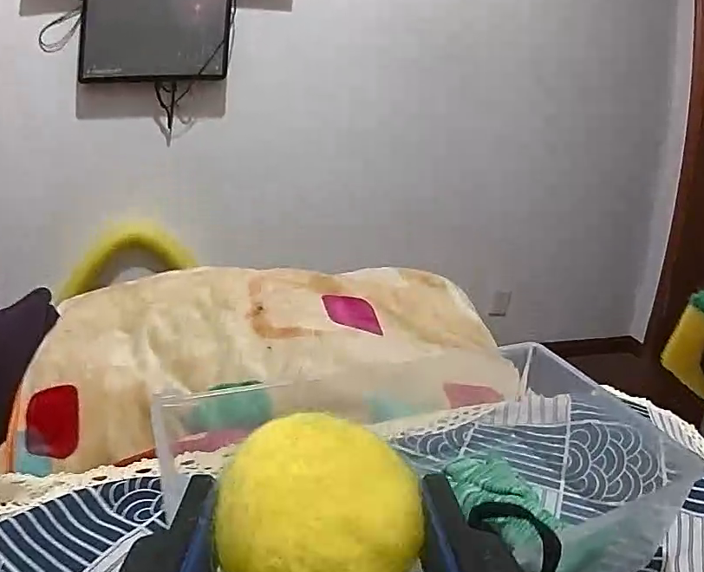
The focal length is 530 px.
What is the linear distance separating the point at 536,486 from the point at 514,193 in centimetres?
165.2

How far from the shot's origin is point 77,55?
3.963ft

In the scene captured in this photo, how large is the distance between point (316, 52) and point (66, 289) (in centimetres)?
98.4

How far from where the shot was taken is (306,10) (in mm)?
1390

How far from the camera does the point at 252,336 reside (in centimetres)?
69.3

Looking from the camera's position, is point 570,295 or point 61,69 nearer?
point 61,69

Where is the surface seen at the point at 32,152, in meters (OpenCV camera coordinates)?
(-0.858, -0.394, 1.242)

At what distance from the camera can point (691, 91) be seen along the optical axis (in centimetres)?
189.6

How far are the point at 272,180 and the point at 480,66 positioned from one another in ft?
2.579

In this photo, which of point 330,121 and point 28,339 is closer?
point 28,339

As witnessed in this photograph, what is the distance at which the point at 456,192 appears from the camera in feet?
5.739

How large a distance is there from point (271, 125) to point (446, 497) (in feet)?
4.850

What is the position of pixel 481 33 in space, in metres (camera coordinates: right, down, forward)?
(0.430, -0.843, 1.592)

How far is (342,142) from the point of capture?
155.8cm

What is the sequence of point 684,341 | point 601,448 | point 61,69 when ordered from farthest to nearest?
1. point 61,69
2. point 601,448
3. point 684,341

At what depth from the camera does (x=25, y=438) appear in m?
0.512

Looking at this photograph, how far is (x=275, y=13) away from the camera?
1.363 metres

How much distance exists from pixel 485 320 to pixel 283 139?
100.0cm

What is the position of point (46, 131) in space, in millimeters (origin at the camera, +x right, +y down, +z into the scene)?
(-815, -448, 1240)

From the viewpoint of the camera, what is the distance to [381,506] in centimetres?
9.6

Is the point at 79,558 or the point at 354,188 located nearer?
the point at 79,558

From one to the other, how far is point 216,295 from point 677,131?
2186mm

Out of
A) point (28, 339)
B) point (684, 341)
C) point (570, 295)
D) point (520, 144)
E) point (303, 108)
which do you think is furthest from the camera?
point (570, 295)
